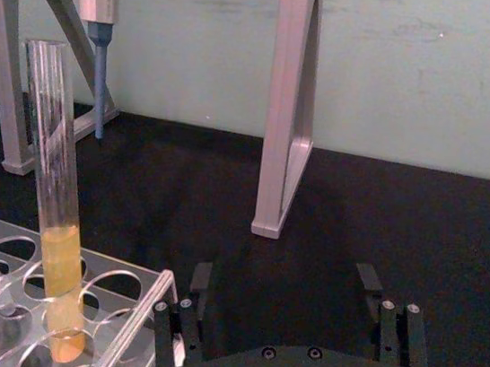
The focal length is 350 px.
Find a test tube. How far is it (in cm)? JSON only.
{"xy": [48, 68], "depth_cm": 14.9}
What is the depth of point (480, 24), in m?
0.34
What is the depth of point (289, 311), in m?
0.26
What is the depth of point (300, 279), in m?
0.28
